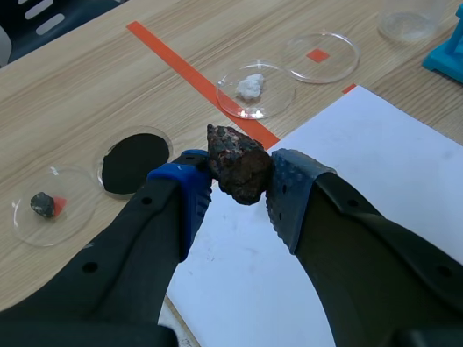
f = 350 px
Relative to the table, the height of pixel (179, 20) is 0 centimeters.
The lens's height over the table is 29 centimeters.
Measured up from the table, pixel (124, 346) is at 24 centimeters.
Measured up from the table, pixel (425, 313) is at 21 centimeters.
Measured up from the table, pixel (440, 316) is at 21 centimeters.
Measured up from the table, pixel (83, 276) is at 22 centimeters.
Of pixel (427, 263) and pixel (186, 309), pixel (186, 309) is lower.
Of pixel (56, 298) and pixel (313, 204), pixel (56, 298) is higher.
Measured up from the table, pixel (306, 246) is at 17 centimeters.
